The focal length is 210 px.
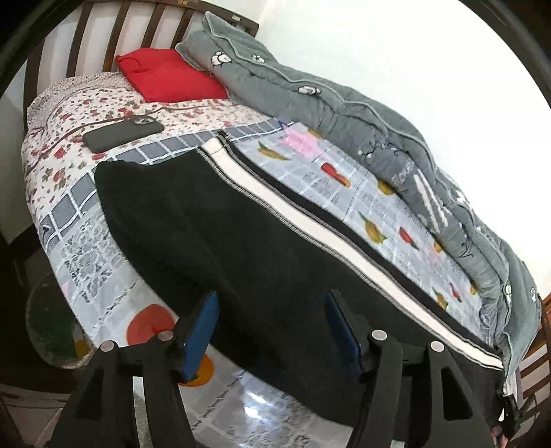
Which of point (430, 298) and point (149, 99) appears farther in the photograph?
point (149, 99)

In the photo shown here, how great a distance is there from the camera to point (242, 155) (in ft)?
0.936

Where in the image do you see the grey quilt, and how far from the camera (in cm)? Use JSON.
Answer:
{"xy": [344, 114], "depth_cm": 52.1}

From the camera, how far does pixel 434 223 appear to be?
1.515ft

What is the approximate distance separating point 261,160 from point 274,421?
0.365 m

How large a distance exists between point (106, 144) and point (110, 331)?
0.259 m

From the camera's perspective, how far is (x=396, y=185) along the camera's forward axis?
499 mm

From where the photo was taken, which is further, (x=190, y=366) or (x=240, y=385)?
(x=240, y=385)

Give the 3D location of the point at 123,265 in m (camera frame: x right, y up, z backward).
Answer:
(-0.136, -0.025, -0.159)

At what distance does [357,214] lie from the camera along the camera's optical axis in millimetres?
374

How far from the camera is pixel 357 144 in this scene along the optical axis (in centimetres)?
52.2

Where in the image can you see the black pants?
[220,241]

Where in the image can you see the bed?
(62, 206)

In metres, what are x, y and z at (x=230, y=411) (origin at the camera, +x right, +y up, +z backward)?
(-0.035, -0.144, -0.131)

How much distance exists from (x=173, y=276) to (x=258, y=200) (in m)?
0.136

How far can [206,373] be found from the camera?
0.147 meters

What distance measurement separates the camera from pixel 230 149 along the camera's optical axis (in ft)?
0.924

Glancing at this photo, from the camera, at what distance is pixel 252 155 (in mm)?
350

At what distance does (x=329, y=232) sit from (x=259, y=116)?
0.445 metres

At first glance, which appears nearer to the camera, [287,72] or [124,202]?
[124,202]
